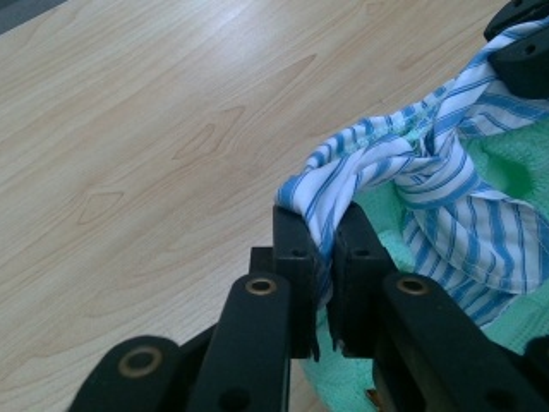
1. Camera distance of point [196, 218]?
0.22 m
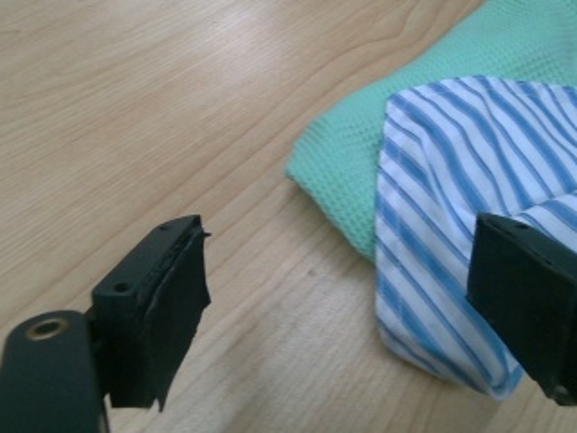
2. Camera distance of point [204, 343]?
0.13 m
